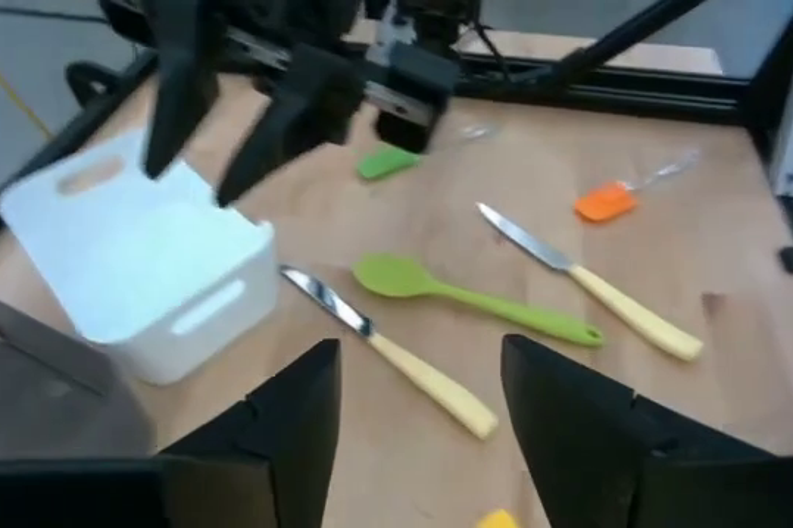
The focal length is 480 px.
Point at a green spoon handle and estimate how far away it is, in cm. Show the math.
Pixel: (556, 324)
Edge pixels: (439, 285), (602, 340)
Size in the image = √((602 − 439)² + (340 − 285)²) = 172 px
True size ≈ 12.8 cm
Distance = focal length × true size / size in the image = 480 × 12.8 / 172 = 35.7 cm
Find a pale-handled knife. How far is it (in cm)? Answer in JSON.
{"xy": [452, 396], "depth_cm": 32.4}
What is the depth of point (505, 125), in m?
0.534
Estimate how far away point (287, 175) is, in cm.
48.8
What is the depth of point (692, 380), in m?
0.339
